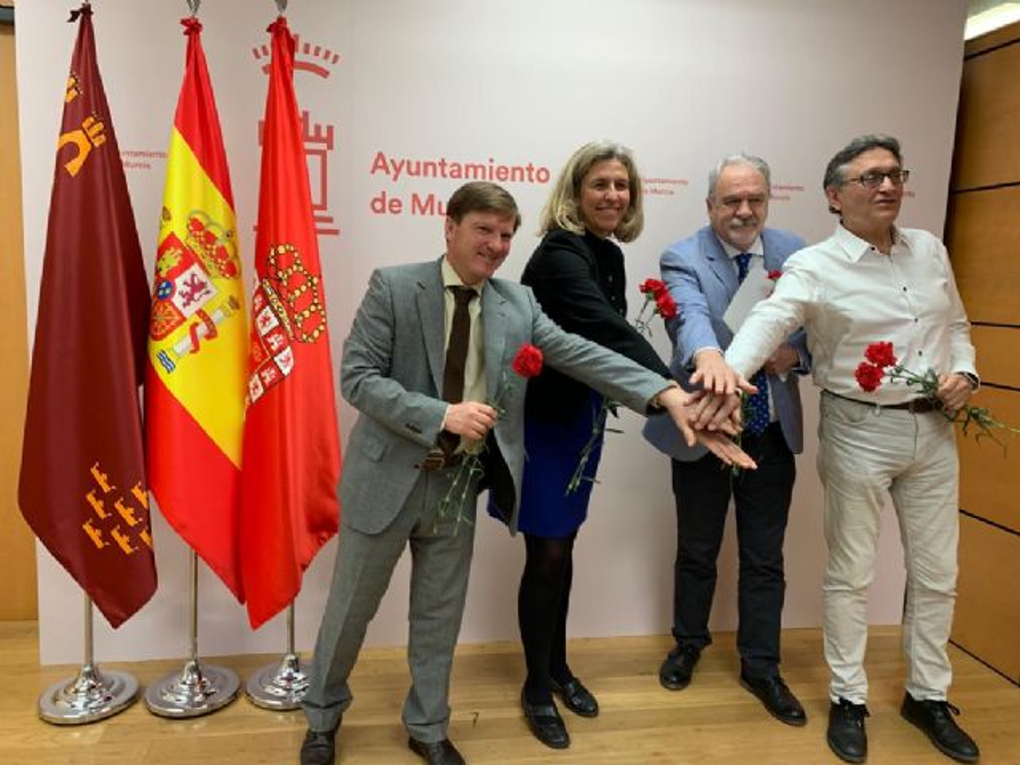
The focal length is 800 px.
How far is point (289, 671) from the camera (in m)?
2.77
